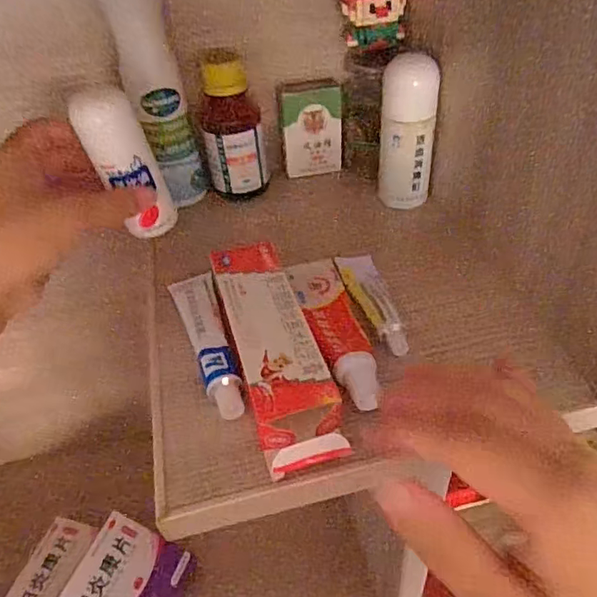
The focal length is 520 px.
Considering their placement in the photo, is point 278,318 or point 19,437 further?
point 19,437

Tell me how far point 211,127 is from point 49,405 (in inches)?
14.70

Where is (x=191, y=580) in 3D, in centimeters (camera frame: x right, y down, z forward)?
(-10.2, 26.7, 48.2)

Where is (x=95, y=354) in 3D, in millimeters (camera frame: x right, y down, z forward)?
(-237, 66, 607)

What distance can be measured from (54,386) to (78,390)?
0.03 m

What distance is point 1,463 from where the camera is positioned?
0.55 meters

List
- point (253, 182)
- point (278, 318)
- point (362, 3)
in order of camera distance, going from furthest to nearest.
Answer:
point (253, 182) > point (362, 3) > point (278, 318)

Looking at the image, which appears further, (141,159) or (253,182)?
(253,182)

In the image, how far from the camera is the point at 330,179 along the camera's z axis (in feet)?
1.47

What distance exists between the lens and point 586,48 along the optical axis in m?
0.30

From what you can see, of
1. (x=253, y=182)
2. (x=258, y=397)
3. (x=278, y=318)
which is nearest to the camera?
(x=258, y=397)

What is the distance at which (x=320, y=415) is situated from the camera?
0.770 feet

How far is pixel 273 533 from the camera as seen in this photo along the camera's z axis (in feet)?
1.71

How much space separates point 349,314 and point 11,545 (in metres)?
0.49

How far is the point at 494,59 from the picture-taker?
13.76 inches

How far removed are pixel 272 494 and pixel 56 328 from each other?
0.43 meters

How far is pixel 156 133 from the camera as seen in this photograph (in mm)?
377

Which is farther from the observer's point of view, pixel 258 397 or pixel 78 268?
pixel 78 268

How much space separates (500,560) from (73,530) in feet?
1.58

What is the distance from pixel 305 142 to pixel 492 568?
1.117 feet

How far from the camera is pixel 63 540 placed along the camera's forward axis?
0.51 m

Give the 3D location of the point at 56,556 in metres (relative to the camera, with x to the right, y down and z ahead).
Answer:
(-0.235, 0.251, 0.499)

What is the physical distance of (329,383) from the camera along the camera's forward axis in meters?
0.24
